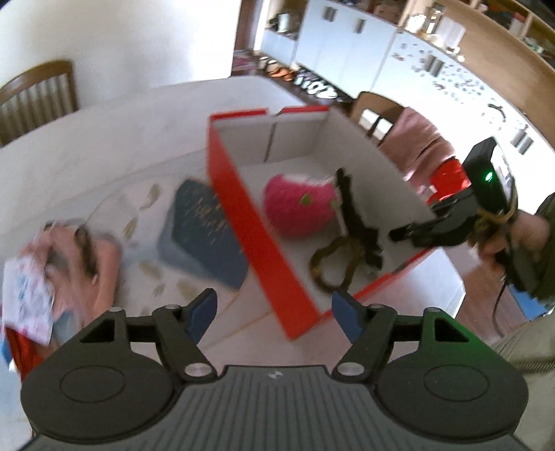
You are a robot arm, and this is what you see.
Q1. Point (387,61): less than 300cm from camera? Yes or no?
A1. Yes.

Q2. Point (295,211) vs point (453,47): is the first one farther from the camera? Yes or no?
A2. No.

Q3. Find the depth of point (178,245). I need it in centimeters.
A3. The camera is 31.6cm from point (178,245).

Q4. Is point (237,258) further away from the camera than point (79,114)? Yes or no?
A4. No.

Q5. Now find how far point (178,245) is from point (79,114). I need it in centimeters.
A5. Around 45.0cm, point to point.

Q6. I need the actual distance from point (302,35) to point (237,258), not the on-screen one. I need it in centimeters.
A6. Best guess: 267.4cm.

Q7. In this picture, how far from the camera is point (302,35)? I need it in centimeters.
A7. 207.2cm from the camera.

